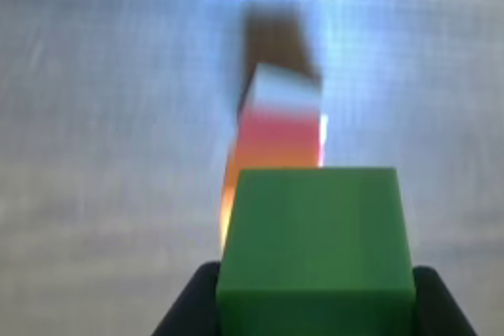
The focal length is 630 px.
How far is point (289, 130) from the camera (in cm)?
19.0
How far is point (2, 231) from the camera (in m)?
0.251
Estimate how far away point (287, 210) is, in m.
0.093
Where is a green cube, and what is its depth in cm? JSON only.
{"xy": [317, 270], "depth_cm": 8.4}
